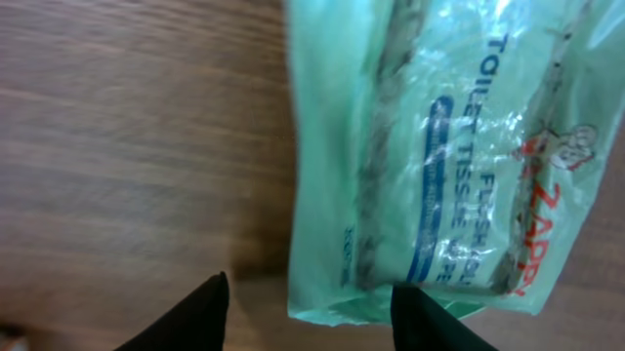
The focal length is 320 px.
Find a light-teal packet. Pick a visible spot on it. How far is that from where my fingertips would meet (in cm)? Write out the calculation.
Where the fingertips would meet: pixel (308, 290), depth ~ 9.5 cm
Light-teal packet: pixel (459, 93), depth ~ 7.8 cm
Forward = object depth - fingertip depth = 7.8 - 9.5 = -1.7 cm
Right of the fingertips ~ 3.7 cm
Down from the fingertips ~ -5.5 cm
Straight-line distance = sqrt(forward**2 + right**2 + down**2) = sqrt((-1.7)**2 + 3.7**2 + (-5.5)**2) = 6.8 cm
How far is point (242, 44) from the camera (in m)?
0.081
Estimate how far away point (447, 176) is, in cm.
8.3
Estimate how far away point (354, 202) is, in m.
0.087
